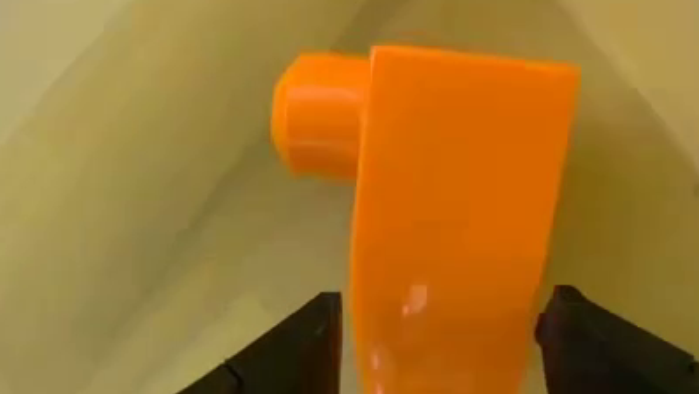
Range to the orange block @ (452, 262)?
3.9 in
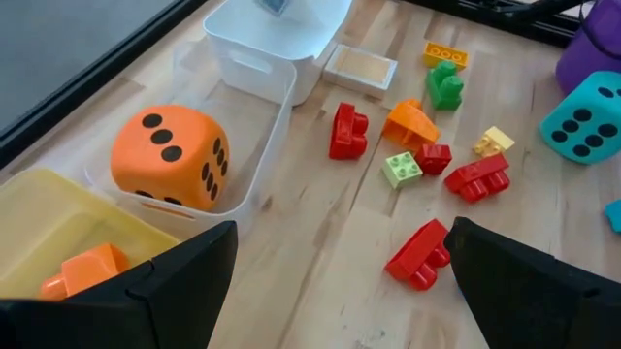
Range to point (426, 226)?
12.0 in
